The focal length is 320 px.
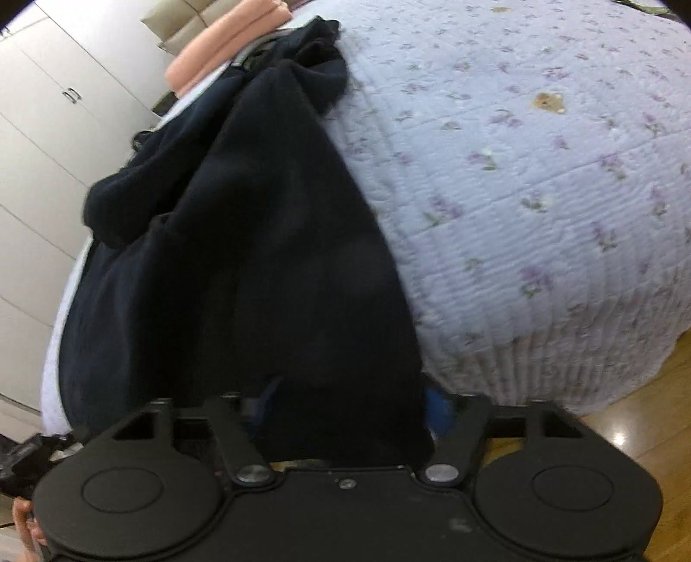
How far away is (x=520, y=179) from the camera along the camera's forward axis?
4.23 inches

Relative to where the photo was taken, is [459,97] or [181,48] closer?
[459,97]

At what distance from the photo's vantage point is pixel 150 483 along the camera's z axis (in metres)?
0.047

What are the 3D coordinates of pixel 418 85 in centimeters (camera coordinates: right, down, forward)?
(4.5, -13.8, 16.9)

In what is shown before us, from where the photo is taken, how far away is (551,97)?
4.48 inches

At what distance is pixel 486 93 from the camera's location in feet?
0.448

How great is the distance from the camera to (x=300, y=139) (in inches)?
6.26

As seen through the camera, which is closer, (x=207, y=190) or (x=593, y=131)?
(x=593, y=131)

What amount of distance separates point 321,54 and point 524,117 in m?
0.229

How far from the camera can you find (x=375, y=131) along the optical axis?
162mm

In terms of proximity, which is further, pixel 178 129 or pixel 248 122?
pixel 178 129

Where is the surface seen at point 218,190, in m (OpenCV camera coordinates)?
(-0.069, -0.058, 0.154)

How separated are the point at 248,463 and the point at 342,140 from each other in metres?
0.171

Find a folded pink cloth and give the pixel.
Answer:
(225, 48)

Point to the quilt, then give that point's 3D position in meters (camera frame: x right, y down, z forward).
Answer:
[518,195], at (0.066, -0.041, 0.106)

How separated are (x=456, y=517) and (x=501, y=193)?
0.111 metres

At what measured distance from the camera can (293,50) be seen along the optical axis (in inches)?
10.19

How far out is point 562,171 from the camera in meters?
0.099

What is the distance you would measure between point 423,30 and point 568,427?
0.334 metres
